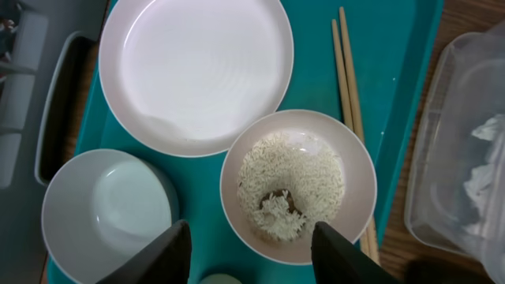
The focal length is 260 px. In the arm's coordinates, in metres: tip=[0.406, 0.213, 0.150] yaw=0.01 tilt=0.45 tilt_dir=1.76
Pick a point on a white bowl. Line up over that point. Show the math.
White bowl: pixel (111, 204)
Going straight down, the gripper lands at: (264, 181)
Gap right in the image: about -0.157 m
Gap up in the image: about -0.029 m
Image right, in the arm's axes = (cos(yaw), sin(yaw)) = (cos(0.01), sin(0.01)) = (1.000, 0.010)
Image up, in the arm's axes = (-sin(yaw), cos(yaw)) = (-0.010, 1.000)
Move = gap right * image right + gap up * image up = -0.157 * (1.000, 0.010) + (-0.029) * (-0.010, 1.000) = (-0.157, -0.031) m
Target = tip + move = (0.406, 0.213) + (-0.157, -0.031) = (0.249, 0.182) m
Length of the move = sqrt((-0.157)^2 + (-0.031)^2) = 0.160 m
Lined up already (within 0.02 m)? 0.160 >= 0.02, so no
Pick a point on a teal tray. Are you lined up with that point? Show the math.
Teal tray: pixel (393, 24)
Going straight down, the gripper lands at: (264, 181)
Gap right in the image: about 0.119 m
Gap up in the image: about 0.145 m
Image right, in the arm's axes = (cos(yaw), sin(yaw)) = (cos(0.01), sin(0.01)) = (1.000, 0.010)
Image up, in the arm's axes = (-sin(yaw), cos(yaw)) = (-0.010, 1.000)
Move = gap right * image right + gap up * image up = 0.119 * (1.000, 0.010) + 0.145 * (-0.010, 1.000) = (0.118, 0.146) m
Target = tip + move = (0.406, 0.213) + (0.118, 0.146) = (0.524, 0.359) m
Length of the move = sqrt(0.118^2 + 0.146^2) = 0.188 m
Lined up (within 0.02 m)? 0.188 >= 0.02, so no
